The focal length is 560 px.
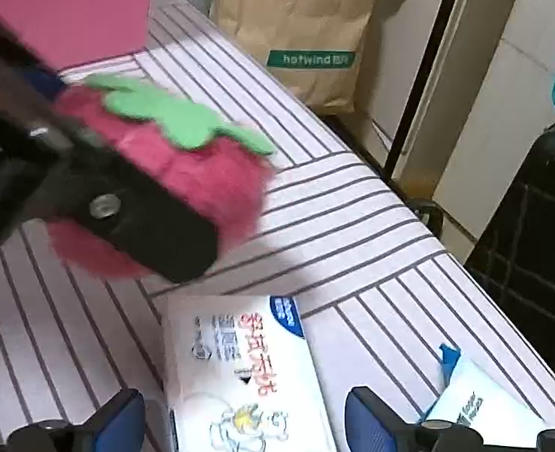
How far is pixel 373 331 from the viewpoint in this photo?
19.1 cm

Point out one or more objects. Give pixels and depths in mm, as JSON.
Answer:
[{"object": "strawberry", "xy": [193, 176], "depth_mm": 123}, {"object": "white tissue pack", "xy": [253, 417], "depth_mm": 136}]

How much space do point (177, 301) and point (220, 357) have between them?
23mm

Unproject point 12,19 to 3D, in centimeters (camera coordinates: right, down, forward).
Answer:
(-12.6, -10.3, 23.7)

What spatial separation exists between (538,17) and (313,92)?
0.478 meters

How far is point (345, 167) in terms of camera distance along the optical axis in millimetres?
256

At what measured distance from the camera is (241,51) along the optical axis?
1.044 ft

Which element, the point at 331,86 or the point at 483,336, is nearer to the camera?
the point at 483,336

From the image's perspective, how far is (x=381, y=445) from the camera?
116 mm

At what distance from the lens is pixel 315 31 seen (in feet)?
3.356

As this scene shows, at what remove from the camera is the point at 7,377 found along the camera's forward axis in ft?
0.494

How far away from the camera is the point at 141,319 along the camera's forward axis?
177 millimetres

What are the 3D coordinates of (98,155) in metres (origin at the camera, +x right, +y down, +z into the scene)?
(-0.031, -0.013, 0.093)

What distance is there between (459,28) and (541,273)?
592mm

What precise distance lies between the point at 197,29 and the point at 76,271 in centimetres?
20.3

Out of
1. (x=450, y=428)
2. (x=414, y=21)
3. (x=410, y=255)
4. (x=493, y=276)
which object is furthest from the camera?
(x=414, y=21)

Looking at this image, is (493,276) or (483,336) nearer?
(483,336)

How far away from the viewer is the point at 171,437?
0.142m
